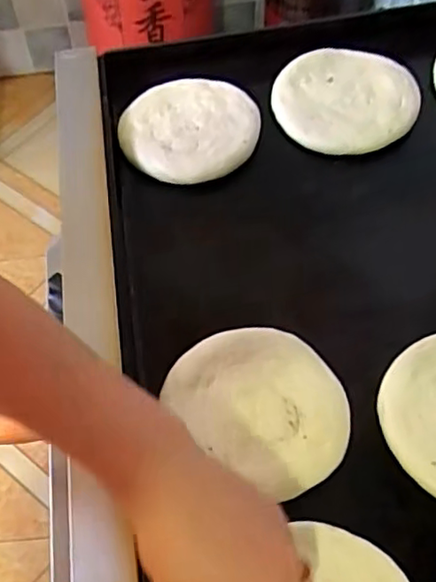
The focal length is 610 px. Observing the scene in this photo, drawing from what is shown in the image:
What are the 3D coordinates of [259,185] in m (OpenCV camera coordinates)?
(0.035, -0.090, 0.587)

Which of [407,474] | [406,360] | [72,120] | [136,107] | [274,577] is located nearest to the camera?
[274,577]

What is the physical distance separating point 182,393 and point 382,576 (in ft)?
0.594

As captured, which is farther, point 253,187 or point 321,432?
point 253,187

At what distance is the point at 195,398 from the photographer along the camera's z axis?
439 mm

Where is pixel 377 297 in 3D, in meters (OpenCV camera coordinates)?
(0.130, 0.010, 0.527)

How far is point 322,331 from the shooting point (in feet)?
1.646

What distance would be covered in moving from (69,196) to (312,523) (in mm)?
538

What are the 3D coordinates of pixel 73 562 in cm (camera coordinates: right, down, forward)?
(-13.0, 24.5, 51.0)

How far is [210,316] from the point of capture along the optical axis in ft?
1.694

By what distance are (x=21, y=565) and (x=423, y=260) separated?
102.8 cm

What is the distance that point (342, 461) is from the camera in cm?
41.8

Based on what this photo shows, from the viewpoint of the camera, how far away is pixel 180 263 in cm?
53.9

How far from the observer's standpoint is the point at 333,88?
0.639 m

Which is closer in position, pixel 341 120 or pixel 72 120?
pixel 341 120

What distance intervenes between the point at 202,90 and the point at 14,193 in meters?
1.281

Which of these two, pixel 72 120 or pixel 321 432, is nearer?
pixel 321 432

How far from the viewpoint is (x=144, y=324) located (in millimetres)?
520

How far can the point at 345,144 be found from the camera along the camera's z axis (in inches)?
23.64

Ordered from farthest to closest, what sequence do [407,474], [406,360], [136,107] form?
[136,107] → [406,360] → [407,474]

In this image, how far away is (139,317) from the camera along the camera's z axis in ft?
1.717

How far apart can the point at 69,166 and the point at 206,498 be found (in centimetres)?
55.9

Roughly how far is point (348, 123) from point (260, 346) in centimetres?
24.8
